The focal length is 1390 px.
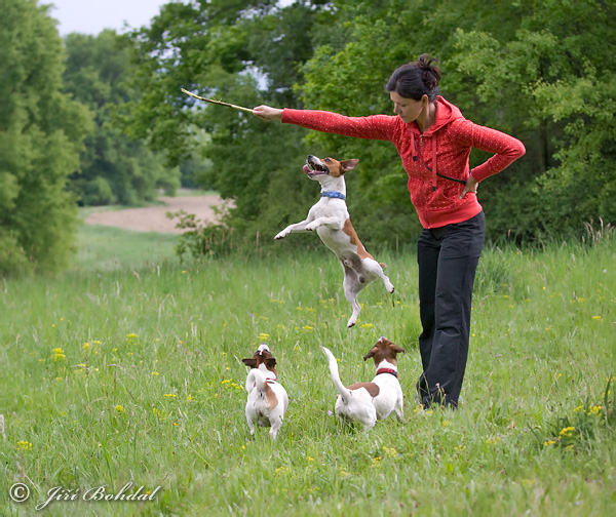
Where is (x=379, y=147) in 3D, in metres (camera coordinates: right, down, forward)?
(1.45, -2.27, 28.23)

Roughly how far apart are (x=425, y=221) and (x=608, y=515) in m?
3.51

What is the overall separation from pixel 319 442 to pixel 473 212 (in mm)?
1680

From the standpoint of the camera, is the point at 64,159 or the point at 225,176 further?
the point at 64,159

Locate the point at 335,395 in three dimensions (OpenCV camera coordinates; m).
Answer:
(0.20, 0.99, 10.05)

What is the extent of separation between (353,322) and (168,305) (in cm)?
958

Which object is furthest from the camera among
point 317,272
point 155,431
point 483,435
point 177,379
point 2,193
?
point 2,193

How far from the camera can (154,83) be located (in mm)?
45187

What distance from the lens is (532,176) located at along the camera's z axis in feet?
95.9

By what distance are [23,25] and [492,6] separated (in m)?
33.9

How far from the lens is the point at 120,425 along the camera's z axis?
10125 millimetres

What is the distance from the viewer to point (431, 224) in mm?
8602

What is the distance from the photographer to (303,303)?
16656 mm

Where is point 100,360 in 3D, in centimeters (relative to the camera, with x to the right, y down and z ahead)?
(-209, 103, 1398)

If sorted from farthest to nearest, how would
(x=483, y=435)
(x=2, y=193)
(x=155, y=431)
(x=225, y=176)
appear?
(x=2, y=193), (x=225, y=176), (x=155, y=431), (x=483, y=435)

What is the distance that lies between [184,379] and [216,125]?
30.8 metres

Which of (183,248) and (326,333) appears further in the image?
(183,248)

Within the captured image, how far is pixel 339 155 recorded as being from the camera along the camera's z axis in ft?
107

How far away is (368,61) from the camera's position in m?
28.2

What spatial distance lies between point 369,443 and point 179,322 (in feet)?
28.7

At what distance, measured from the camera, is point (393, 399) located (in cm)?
858

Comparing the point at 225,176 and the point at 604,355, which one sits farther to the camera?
the point at 225,176

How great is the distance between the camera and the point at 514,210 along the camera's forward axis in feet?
93.6
